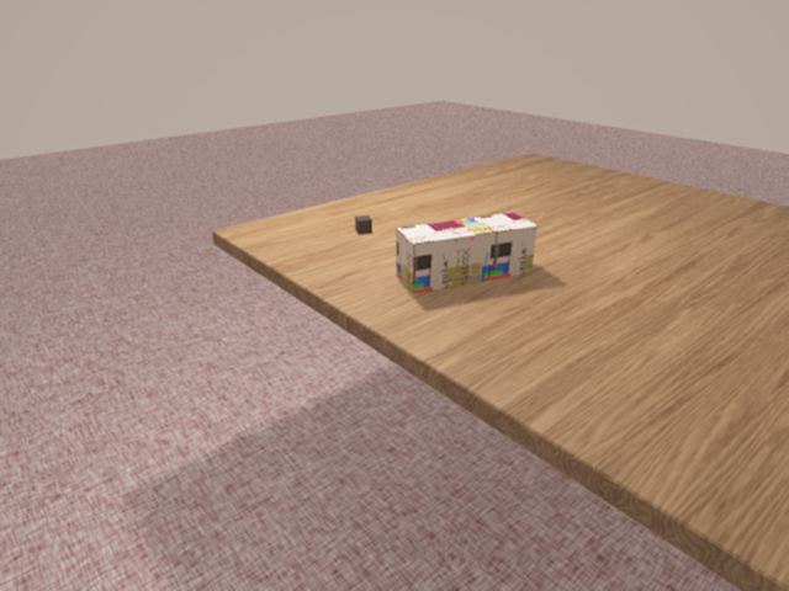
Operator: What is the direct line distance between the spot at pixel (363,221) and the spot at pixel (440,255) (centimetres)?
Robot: 26.2 cm
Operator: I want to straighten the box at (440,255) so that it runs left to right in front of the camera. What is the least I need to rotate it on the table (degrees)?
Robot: 21°
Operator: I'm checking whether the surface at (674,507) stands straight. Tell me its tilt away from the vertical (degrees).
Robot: 89°
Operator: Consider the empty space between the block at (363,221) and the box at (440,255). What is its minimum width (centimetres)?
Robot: 19.1 cm
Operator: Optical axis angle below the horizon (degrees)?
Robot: 27°
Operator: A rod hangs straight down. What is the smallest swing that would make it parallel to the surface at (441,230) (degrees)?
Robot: 90°
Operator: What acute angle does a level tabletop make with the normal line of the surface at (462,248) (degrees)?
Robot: 0°
